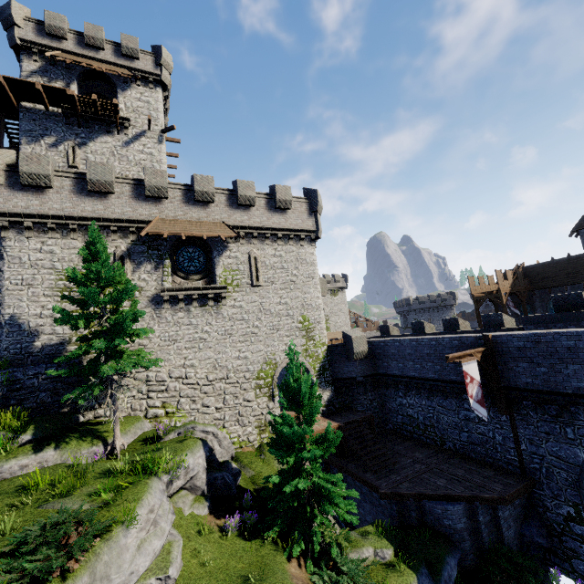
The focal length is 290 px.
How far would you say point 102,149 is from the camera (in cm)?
2344

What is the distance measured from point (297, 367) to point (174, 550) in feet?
24.1

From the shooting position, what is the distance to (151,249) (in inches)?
733

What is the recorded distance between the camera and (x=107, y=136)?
78.0 feet

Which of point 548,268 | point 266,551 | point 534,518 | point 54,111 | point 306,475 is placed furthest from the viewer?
point 548,268

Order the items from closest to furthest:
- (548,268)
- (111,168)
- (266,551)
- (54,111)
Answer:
(266,551) → (111,168) → (54,111) → (548,268)

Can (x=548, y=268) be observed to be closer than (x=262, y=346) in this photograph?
No

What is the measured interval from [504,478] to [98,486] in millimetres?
17663

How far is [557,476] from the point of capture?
13.3 metres

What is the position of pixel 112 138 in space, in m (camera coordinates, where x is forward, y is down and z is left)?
(23.92, -12.60, 14.69)

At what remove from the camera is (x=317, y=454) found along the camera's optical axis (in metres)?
11.3

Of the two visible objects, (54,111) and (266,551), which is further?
(54,111)

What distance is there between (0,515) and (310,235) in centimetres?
2141

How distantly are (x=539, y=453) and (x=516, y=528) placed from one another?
3.60m

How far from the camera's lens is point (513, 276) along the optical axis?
1432 inches

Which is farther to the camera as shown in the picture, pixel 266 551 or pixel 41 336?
pixel 41 336

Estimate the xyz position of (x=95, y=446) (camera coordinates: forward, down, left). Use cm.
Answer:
(1298, 688, 874)

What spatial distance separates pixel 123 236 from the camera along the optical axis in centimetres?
1806

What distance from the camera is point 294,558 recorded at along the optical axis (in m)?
10.7

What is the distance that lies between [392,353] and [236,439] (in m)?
12.2

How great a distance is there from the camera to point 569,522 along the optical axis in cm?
1301

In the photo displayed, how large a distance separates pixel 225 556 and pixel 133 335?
929 cm

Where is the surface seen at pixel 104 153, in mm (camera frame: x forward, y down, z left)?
(23438, -11096, 15051)
